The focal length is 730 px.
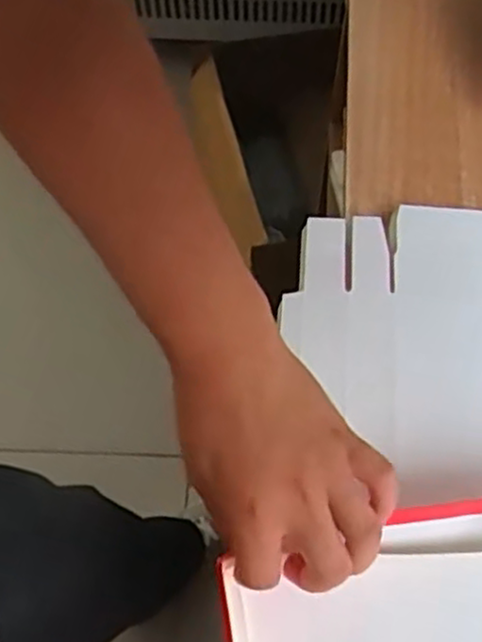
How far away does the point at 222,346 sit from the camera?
12.56 inches

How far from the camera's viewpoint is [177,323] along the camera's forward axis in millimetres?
319

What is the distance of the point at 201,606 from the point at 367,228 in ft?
2.70

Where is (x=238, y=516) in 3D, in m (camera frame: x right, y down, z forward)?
(-0.001, 0.088, 0.333)

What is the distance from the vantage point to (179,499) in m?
1.20

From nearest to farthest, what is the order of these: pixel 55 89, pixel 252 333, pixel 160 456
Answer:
1. pixel 55 89
2. pixel 252 333
3. pixel 160 456

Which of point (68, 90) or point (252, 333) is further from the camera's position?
point (252, 333)

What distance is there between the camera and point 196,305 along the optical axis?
312mm

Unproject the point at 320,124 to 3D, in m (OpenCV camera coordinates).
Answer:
(0.145, -0.357, 1.298)

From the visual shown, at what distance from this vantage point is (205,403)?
12.86 inches

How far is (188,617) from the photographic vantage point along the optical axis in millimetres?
1126

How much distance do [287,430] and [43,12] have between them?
19.9 centimetres

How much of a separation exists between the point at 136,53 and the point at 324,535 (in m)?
0.23

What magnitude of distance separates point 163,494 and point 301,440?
0.90 metres

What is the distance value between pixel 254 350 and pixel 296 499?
7.0cm

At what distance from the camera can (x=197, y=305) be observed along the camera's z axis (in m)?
0.31

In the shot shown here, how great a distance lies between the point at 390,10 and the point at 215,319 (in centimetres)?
39.3

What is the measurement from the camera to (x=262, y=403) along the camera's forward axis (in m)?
0.33

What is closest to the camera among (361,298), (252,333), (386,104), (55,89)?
(55,89)

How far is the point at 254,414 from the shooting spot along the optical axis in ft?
1.07

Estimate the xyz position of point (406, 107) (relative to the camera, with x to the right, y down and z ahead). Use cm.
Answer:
(12.8, -16.6, 55.0)

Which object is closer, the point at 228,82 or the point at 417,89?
the point at 417,89

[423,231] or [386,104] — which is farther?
[386,104]
